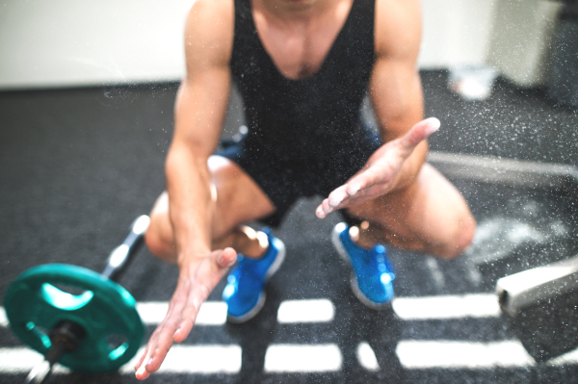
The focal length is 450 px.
1. Roughly how long would you say the teal weight plate at column 79, row 308 is?
roughly 24.7 centimetres
